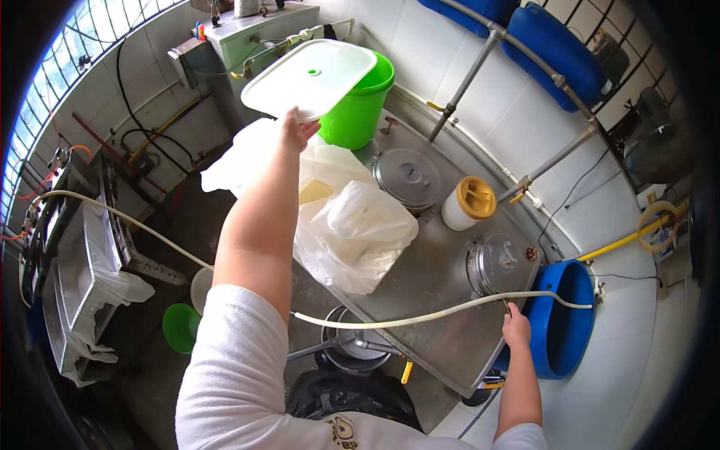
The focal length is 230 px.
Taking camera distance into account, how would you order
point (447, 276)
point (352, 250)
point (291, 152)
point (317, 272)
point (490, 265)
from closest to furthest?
1. point (291, 152)
2. point (317, 272)
3. point (352, 250)
4. point (490, 265)
5. point (447, 276)

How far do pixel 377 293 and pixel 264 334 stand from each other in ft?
1.694

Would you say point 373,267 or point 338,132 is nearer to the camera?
point 373,267

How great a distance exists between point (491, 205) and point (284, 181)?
0.609m

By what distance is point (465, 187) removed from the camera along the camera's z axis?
64.3cm

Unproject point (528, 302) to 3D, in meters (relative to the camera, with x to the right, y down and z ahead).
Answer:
(0.705, 0.298, 0.707)

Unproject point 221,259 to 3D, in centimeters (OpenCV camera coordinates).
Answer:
(-16.2, 3.6, 24.4)

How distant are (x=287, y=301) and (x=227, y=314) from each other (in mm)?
83

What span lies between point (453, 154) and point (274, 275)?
106.0 cm

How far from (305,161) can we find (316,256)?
0.237m

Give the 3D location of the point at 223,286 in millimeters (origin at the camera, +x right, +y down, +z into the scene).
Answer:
(-137, 60, 209)

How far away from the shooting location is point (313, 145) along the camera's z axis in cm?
56.6

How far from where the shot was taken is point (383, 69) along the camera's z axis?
0.575 meters

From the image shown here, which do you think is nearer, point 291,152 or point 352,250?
point 291,152

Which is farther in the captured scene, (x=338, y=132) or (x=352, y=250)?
(x=338, y=132)

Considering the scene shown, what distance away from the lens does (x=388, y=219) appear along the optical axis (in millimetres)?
597

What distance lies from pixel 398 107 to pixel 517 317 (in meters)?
1.213

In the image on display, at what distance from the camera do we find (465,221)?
69.3 centimetres

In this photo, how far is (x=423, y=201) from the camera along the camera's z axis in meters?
0.725

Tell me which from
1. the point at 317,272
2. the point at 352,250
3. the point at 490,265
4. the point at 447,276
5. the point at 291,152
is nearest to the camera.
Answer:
the point at 291,152

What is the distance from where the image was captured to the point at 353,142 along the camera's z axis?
0.775 meters

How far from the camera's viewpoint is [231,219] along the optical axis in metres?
0.268

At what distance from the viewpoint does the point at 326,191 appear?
68.2 centimetres
